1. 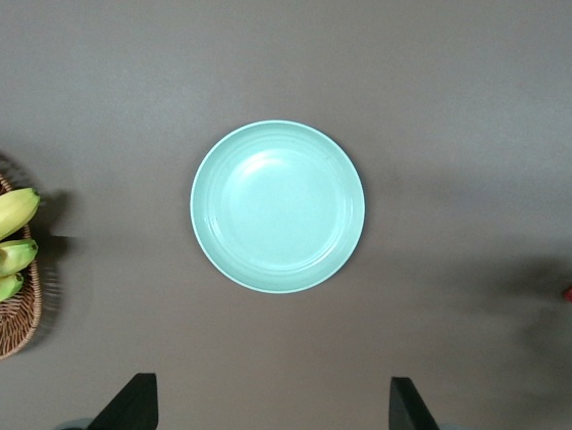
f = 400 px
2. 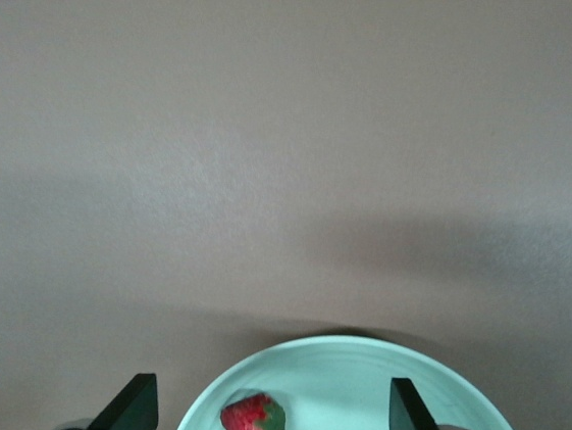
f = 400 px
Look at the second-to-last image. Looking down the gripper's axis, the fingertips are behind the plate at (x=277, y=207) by 12.4 inches.
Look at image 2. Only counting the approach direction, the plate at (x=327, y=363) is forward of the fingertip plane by 2.2 inches.
